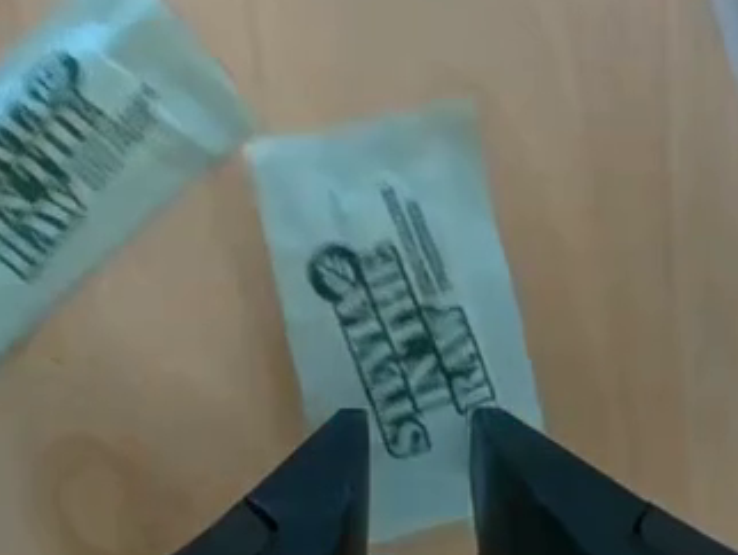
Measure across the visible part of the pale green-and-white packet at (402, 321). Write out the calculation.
Physical size ≈ 6.1 cm
Edge pixels: (358, 123), (448, 524)
Size in pixels = √((448 − 358)² + (524 − 123)²) = 411 px
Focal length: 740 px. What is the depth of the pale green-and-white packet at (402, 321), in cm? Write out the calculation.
Depth = focal length × physical size ÷ size in pixels = 740 × 6.1 ÷ 411 = 11.0 cm
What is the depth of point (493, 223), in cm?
11.0
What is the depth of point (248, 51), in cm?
11.0
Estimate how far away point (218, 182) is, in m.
0.111
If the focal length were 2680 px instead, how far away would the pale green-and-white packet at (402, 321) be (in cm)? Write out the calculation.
Depth = focal length × physical size ÷ size in pixels = 2680 × 6.1 ÷ 411 = 39.8 cm
